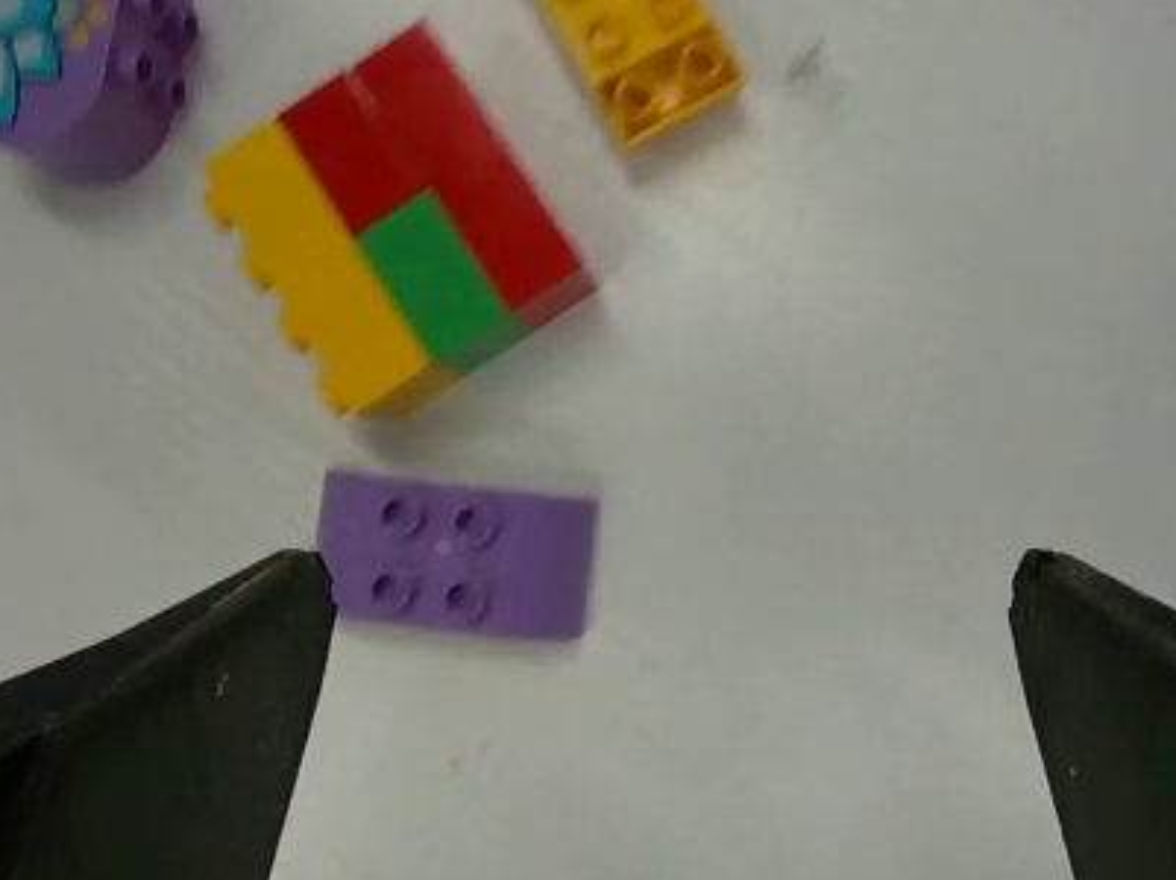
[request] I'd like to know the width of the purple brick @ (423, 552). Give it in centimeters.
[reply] 3.0 centimeters
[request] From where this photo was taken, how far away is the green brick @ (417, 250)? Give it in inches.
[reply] 9.4 inches
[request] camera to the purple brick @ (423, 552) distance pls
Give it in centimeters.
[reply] 24.6 centimeters
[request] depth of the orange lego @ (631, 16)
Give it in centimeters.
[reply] 25.3 centimeters
